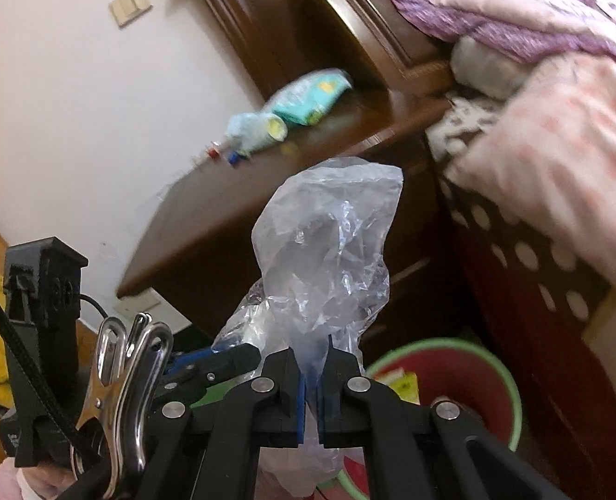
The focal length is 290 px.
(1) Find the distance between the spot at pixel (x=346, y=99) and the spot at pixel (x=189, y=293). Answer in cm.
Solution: 38.2
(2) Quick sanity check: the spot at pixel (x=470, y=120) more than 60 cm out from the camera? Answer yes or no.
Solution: no
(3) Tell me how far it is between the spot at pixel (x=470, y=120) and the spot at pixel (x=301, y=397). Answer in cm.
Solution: 41.2
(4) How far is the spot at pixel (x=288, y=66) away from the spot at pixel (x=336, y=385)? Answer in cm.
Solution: 60.8
